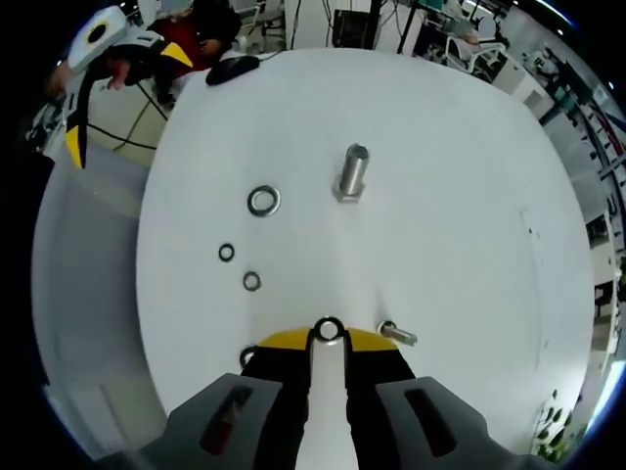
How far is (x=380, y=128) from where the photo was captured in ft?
0.799

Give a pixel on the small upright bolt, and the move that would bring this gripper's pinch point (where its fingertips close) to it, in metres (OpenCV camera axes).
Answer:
(394,334), offset (0.057, 0.015, 0.025)

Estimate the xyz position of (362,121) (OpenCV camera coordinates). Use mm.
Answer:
(57, -159, 245)

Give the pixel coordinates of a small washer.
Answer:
[330, 330]

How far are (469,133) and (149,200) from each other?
0.515 meters

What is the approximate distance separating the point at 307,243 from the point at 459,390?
0.252 m

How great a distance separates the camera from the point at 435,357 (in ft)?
0.553

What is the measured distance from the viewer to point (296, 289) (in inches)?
7.32

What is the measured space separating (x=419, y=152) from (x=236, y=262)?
0.845 ft

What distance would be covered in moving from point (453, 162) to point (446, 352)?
0.247 m

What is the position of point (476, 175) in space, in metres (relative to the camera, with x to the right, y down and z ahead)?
(0.231, -0.095, 0.233)

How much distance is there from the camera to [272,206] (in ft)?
0.676

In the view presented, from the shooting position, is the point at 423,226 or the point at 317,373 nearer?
the point at 317,373

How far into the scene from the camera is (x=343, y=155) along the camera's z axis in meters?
0.227

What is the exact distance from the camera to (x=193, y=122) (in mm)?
244

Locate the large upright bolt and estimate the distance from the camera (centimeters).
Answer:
(352, 172), 16.7 centimeters

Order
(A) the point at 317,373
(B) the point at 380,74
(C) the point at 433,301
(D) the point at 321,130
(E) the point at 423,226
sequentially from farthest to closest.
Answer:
(B) the point at 380,74 → (D) the point at 321,130 → (E) the point at 423,226 → (C) the point at 433,301 → (A) the point at 317,373

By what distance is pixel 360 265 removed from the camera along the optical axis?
0.194m

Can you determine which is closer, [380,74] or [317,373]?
[317,373]

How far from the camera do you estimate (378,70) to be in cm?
29.4
